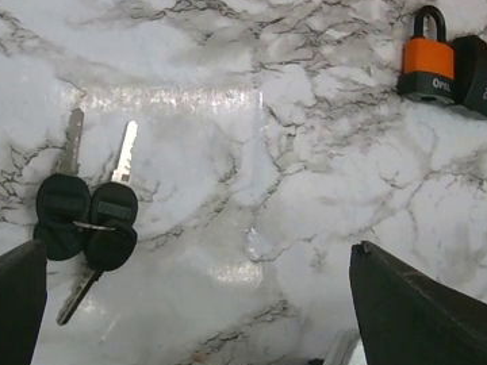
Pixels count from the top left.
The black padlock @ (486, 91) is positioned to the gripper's right.
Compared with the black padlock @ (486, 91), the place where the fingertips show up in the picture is lower.
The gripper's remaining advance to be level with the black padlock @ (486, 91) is 23.8 cm.
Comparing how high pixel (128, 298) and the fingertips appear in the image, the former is lower.
